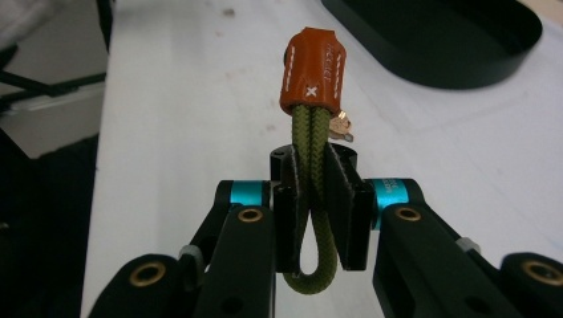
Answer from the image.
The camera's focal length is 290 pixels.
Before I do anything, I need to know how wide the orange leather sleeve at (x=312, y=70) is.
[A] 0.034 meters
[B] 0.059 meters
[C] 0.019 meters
[C]
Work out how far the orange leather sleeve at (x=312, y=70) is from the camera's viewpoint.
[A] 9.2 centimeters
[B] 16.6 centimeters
[A]
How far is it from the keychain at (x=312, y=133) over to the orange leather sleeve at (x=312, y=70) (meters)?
0.020 meters.
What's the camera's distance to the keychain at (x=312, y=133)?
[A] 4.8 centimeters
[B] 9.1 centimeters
[B]
